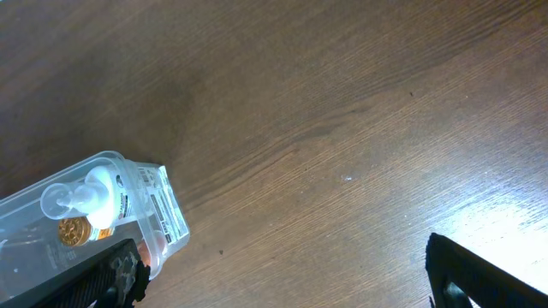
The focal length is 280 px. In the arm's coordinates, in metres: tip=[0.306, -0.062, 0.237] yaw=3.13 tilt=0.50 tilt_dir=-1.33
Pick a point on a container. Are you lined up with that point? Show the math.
Container: at (158, 210)
Spot straight below the gripper: (300, 193)
Gap right in the image ≈ -0.151 m
Gap up in the image ≈ -0.016 m
Image right, in the arm's axes = (cos(yaw), sin(yaw)) = (cos(3.13), sin(3.13)) = (-1.000, 0.012)
Image up, in the arm's axes = (-sin(yaw), cos(yaw)) = (-0.012, -1.000)
Move = gap right × image right + gap up × image up = -0.151 × (-1.000, 0.012) + (-0.016) × (-0.012, -1.000) = (0.151, 0.014) m
Goal = tip + move = (0.306, -0.062) + (0.151, 0.014) = (0.457, -0.048) m
Length of the move = √(0.151² + 0.014²) = 0.152 m
Lined up (within 0.02 m)? 0.152 ≥ 0.02, so no
